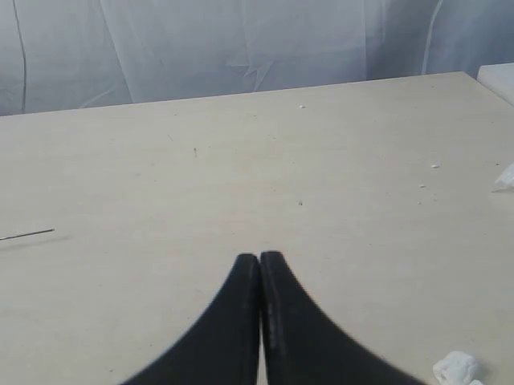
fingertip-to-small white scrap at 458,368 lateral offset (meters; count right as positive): +0.126
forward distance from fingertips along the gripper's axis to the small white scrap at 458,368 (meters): 0.089
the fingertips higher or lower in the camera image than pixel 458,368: higher
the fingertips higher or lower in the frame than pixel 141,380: higher
